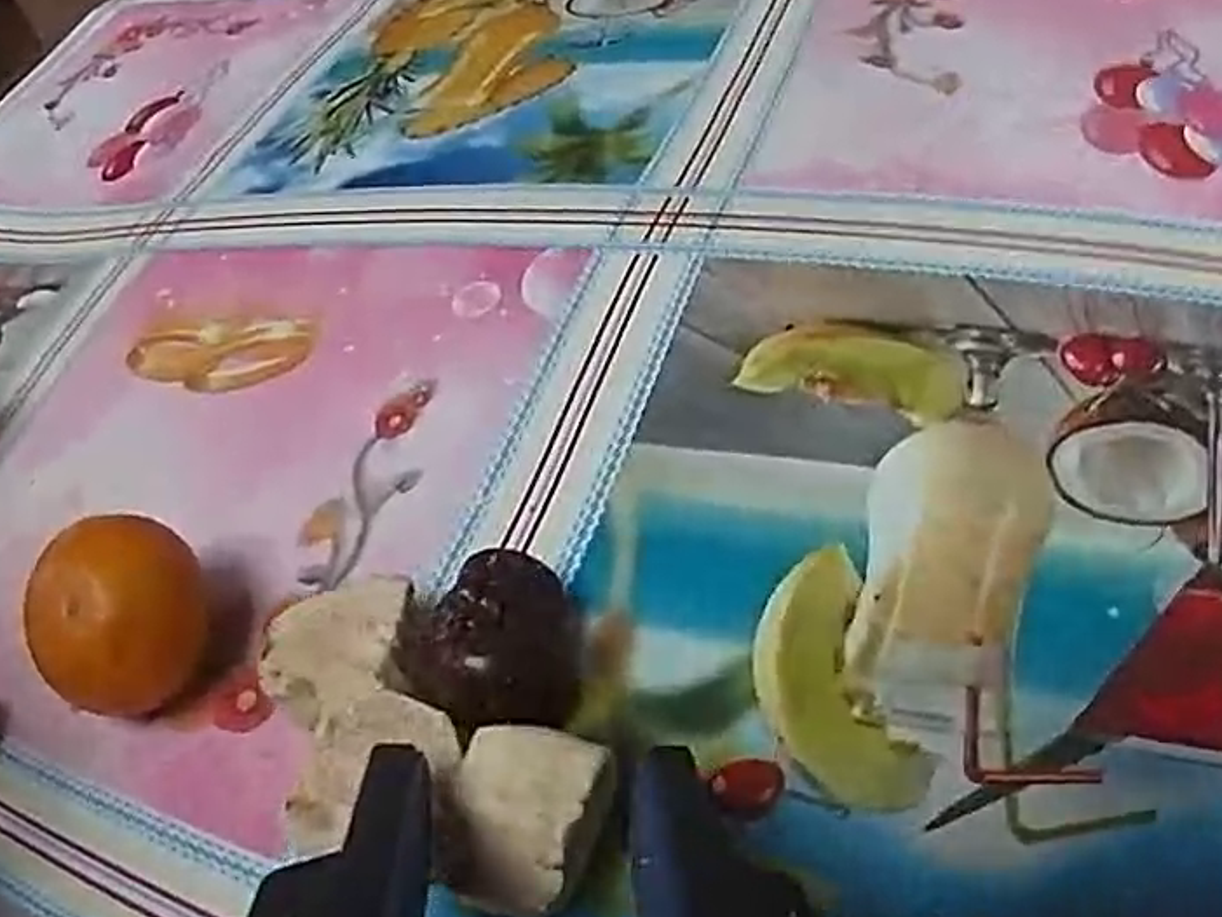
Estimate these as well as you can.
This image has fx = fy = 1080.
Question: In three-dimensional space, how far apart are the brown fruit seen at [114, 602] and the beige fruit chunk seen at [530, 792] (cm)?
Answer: Roughly 7.2 centimetres.

